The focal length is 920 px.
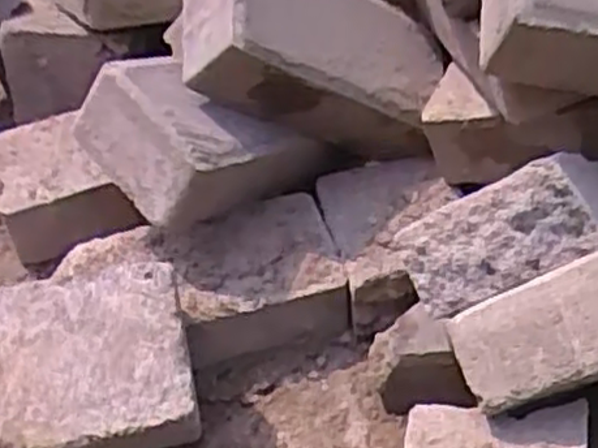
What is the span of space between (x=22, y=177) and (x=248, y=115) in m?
0.209

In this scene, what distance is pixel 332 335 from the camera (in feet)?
2.170

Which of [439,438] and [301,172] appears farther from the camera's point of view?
[301,172]

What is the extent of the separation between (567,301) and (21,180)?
450 mm

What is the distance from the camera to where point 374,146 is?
2.283 feet

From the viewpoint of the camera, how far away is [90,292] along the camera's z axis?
22.50 inches

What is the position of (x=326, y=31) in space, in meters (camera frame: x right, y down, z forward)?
(0.019, -0.127, 0.619)

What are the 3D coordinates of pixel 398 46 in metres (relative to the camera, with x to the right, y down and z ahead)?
(0.073, -0.130, 0.679)

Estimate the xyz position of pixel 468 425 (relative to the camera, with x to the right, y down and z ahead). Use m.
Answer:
(0.101, 0.120, 0.535)

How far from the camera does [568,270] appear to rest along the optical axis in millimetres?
510

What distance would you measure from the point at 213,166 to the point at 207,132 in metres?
0.030

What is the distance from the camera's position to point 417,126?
68.4cm

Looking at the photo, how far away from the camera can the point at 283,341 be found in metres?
0.659

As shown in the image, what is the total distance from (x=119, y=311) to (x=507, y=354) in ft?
0.776

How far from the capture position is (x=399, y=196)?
0.685m

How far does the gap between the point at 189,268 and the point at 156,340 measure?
0.108 meters

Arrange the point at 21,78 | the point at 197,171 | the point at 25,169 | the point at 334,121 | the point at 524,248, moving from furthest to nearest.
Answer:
the point at 21,78 → the point at 25,169 → the point at 334,121 → the point at 197,171 → the point at 524,248

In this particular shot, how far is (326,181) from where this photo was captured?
2.292 ft

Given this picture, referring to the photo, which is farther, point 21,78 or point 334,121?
point 21,78

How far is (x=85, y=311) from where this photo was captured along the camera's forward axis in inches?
22.52

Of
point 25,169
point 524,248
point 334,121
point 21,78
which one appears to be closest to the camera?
point 524,248

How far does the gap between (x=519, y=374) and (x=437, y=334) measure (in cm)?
8.2

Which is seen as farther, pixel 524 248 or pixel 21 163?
pixel 21 163
